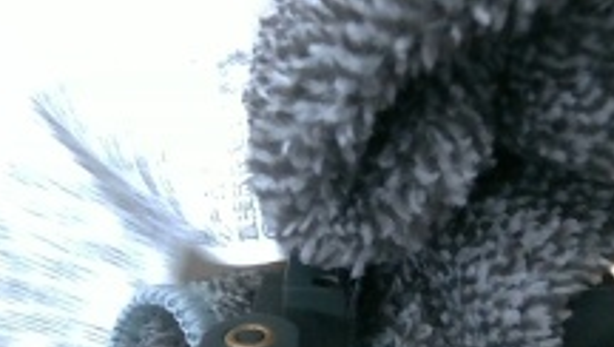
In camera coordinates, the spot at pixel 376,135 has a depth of 69mm.
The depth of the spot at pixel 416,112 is 67mm.
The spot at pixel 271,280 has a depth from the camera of 89mm.
